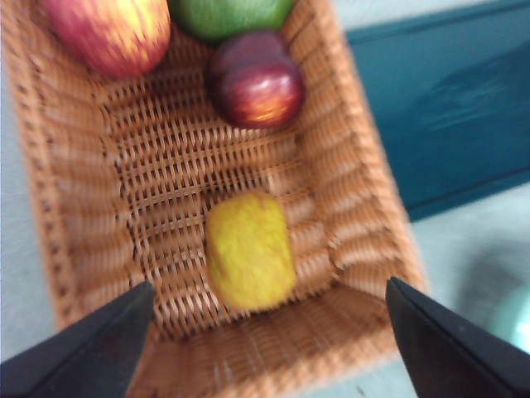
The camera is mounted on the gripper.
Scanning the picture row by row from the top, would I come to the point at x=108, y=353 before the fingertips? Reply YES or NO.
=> NO
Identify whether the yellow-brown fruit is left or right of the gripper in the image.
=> Left
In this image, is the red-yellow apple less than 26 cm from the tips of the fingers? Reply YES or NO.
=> YES
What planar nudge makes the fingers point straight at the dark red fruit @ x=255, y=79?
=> Left: 1.1 cm; up: 5.9 cm
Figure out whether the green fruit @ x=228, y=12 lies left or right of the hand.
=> Left
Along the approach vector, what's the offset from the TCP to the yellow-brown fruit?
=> 8.2 cm
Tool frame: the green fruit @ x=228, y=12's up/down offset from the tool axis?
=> Up: 9.8 cm
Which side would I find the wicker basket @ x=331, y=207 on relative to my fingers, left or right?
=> Right
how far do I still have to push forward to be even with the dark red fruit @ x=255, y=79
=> 13.2 cm
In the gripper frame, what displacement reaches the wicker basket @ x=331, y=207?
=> Right: 4.1 cm; down: 2.5 cm; forward: 13.6 cm
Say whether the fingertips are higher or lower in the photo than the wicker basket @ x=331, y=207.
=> Lower
